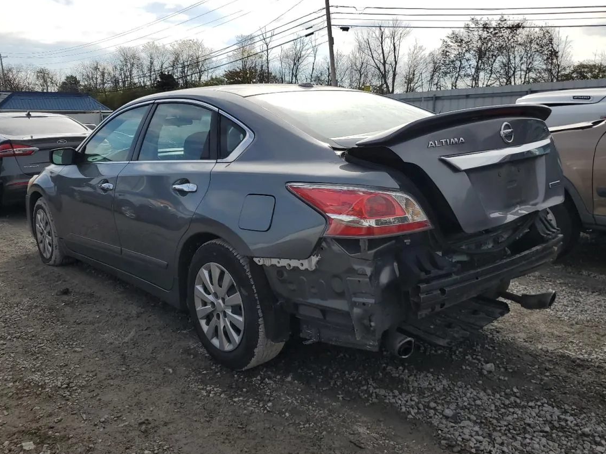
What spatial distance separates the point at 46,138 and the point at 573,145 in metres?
6.66

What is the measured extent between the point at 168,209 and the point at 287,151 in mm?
961

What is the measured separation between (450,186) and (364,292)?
0.66 meters

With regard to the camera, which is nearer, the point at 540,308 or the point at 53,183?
the point at 540,308

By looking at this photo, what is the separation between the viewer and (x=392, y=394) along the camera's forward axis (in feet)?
9.23

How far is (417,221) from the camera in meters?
2.44

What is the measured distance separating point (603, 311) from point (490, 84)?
45226 millimetres

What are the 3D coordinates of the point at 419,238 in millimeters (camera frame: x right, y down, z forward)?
(552, 54, 2508)

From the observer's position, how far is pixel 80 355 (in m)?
3.37

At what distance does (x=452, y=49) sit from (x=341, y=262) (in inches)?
1905

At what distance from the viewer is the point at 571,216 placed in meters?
4.97

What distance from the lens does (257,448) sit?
2.42 m

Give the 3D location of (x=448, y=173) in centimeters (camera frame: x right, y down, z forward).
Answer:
(69, -26, 253)

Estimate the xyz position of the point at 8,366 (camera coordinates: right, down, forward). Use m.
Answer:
(-1.82, 0.86, 3.22)

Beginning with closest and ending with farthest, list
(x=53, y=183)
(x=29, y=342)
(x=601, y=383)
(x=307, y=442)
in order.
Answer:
1. (x=307, y=442)
2. (x=601, y=383)
3. (x=29, y=342)
4. (x=53, y=183)

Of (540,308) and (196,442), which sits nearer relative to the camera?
(196,442)

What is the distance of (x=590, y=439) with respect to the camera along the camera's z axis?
2.42m

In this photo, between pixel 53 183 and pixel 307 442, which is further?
pixel 53 183

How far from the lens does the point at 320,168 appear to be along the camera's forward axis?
2.60m

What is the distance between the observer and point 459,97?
2320cm

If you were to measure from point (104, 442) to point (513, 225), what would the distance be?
2392 mm

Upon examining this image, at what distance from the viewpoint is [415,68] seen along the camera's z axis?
50.3 m

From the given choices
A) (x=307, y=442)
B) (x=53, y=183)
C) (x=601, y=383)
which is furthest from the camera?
(x=53, y=183)
